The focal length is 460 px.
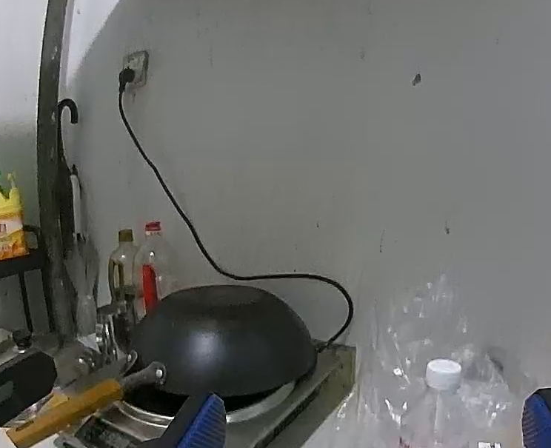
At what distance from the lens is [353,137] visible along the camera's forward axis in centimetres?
73.4

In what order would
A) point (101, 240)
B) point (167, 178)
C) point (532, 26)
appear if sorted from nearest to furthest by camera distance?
point (532, 26) < point (167, 178) < point (101, 240)

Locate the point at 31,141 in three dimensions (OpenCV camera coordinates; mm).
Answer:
(-729, -253, 1193)

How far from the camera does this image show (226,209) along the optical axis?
900mm

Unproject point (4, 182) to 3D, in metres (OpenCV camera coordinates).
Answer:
(-0.741, -0.126, 1.074)

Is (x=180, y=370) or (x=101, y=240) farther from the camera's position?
(x=101, y=240)

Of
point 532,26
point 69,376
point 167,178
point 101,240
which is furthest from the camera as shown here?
point 101,240

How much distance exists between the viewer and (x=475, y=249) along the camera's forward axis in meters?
0.640

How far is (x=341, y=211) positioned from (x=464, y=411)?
0.446 meters

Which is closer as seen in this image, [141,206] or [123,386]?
[123,386]

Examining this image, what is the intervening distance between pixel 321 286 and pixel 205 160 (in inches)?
13.81

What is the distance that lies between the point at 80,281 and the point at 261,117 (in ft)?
2.248

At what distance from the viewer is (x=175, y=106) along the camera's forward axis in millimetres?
952

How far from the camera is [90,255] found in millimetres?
1153

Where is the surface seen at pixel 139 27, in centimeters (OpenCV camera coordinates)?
(-34.9, -47.5, 100.9)

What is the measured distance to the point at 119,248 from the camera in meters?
0.971

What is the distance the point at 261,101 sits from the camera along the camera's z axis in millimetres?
828

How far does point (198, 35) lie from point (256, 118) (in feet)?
0.819

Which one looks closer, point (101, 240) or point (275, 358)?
point (275, 358)

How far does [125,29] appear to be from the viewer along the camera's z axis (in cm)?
103.9

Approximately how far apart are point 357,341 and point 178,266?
382 mm

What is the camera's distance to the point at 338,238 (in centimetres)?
77.0

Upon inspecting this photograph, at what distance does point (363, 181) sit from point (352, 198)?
0.115 ft
